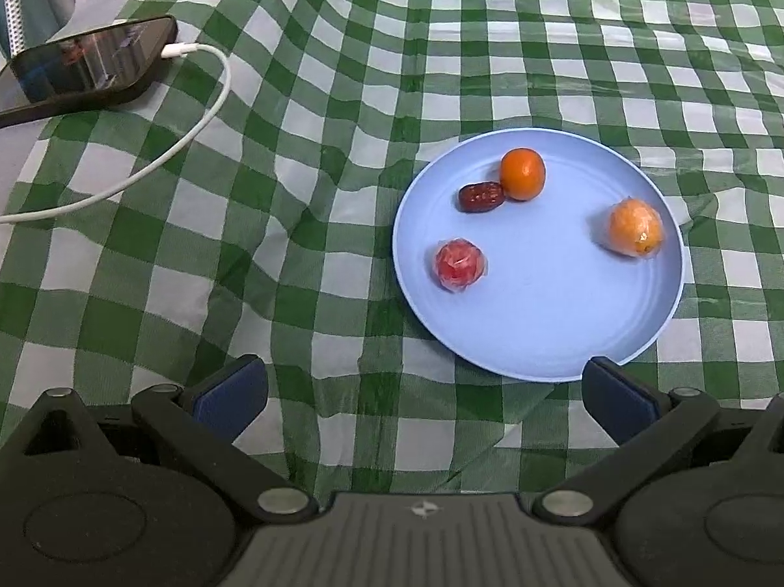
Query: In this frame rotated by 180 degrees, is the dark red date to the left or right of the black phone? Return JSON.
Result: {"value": "left"}
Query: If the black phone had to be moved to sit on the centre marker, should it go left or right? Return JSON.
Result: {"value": "right"}
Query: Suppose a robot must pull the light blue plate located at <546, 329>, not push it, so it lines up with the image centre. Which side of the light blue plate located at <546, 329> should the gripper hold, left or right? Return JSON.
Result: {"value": "left"}
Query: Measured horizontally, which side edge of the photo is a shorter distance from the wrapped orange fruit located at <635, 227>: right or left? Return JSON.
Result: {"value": "right"}
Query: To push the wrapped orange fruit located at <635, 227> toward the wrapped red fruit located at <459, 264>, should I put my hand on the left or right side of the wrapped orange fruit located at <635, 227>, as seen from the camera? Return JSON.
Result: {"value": "right"}
